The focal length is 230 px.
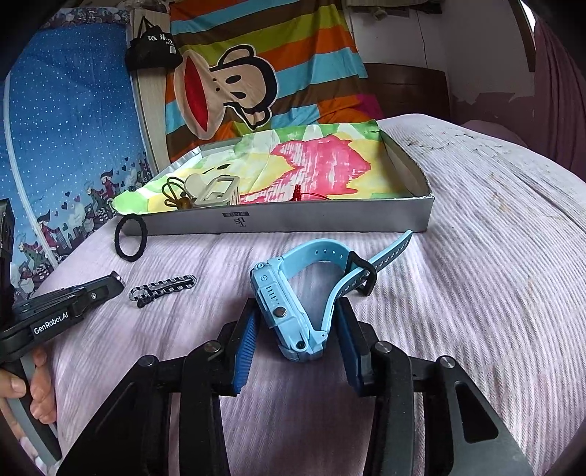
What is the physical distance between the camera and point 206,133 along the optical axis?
3.622ft

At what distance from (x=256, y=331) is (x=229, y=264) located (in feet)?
0.228

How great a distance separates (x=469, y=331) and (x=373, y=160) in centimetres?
26.3

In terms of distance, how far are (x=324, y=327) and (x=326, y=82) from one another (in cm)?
143.3

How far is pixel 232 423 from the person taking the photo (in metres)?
0.083

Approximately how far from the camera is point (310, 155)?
12.78 inches

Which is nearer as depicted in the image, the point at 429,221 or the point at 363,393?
the point at 363,393

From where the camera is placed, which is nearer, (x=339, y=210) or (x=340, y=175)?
(x=339, y=210)

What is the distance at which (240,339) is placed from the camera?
8.2 centimetres

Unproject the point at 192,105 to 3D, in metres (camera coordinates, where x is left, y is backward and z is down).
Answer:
(0.622, -1.074, -0.863)

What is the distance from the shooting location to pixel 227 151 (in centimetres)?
38.7

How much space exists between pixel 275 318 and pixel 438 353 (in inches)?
3.21

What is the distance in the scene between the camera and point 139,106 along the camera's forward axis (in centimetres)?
86.1

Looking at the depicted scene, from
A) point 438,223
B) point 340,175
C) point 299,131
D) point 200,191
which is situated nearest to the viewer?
point 438,223

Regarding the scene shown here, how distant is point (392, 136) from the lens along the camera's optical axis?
332 mm

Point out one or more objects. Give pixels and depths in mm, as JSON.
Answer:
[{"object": "light blue watch", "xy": [281, 311], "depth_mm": 94}]

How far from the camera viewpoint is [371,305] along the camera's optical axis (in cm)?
11.7

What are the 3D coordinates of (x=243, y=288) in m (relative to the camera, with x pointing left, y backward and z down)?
(0.034, -0.145, 0.028)
